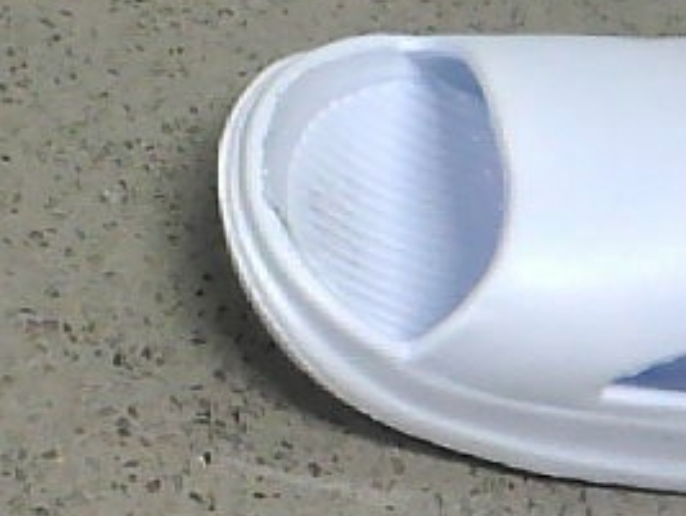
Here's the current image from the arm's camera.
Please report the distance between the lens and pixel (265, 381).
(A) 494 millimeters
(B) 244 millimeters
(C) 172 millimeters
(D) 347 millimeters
B

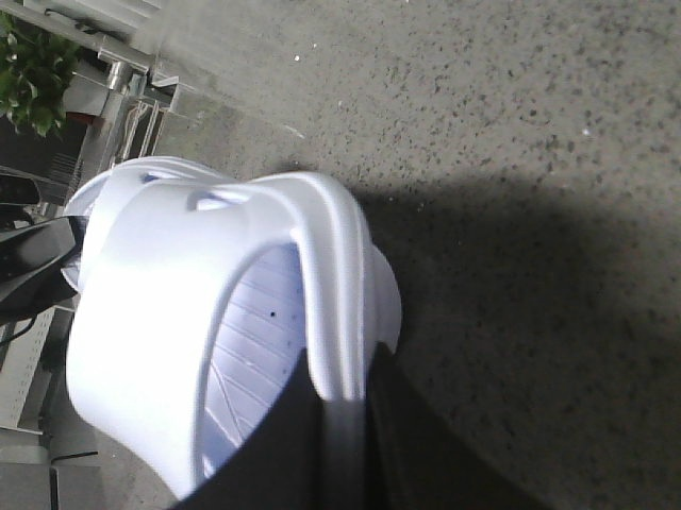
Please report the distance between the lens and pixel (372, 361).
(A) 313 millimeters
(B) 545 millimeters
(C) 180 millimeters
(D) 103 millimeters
D

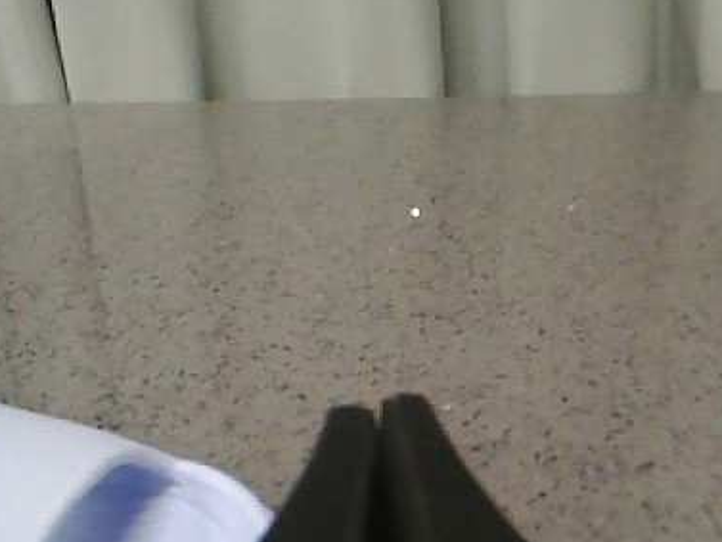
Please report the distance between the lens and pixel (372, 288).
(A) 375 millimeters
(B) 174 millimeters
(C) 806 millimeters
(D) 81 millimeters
A

